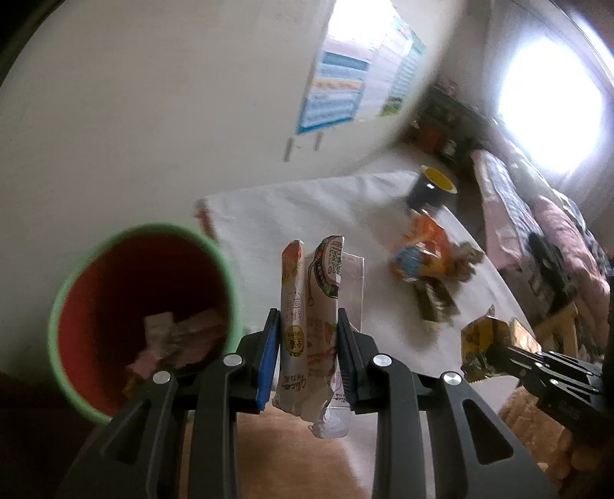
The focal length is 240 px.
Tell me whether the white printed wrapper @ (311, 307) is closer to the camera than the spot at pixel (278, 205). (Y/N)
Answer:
Y.
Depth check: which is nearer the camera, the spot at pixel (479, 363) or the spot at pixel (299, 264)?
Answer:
Should be the spot at pixel (299, 264).
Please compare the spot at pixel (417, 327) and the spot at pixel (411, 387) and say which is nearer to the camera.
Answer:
The spot at pixel (411, 387) is nearer.
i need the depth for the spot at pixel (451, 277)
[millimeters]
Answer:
350 millimetres or so.
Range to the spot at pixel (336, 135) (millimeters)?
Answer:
The depth is 883 millimetres.
